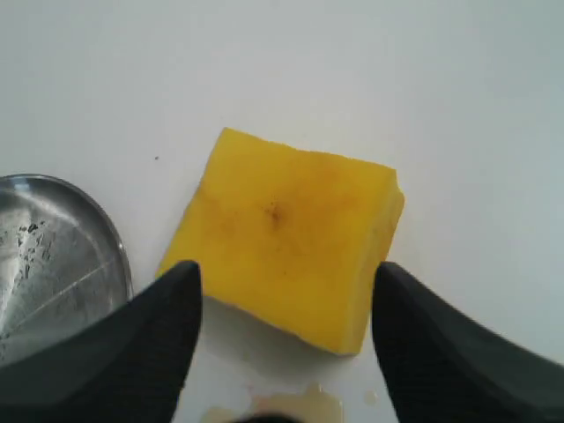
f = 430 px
Q: Identify the one closer to the camera: the spot at [211, 311] or the sponge @ [286, 228].
Options: the sponge @ [286, 228] | the spot at [211, 311]
A: the sponge @ [286, 228]
Q: Now find how far the sponge @ [286, 228] is from the spill @ [285, 407].
Options: 36.5cm | 11.6cm | 20.6cm | 6.6cm
A: 11.6cm
Q: Checking: how far is the spill @ [285, 407] from my camera right now?
Options: 120.3cm | 57.2cm | 27.2cm | 12.9cm
A: 27.2cm
Q: Depth ordering question: the spot at [330, 101] in front of the spot at [471, 276] relative to the camera?
Options: No | Yes
A: No
Q: What is the depth value of the spot at [272, 217]?
Options: 43.2cm | 129.2cm | 74.7cm | 25.0cm
A: 25.0cm
Q: depth of the spot at [356, 205]
Options: 23.8cm | 51.4cm
A: 23.8cm
Q: What is the Euclidean distance between the spot at [356, 205] and the spot at [471, 276]?
Options: 24.3cm | 39.3cm | 9.3cm | 15.0cm
A: 9.3cm
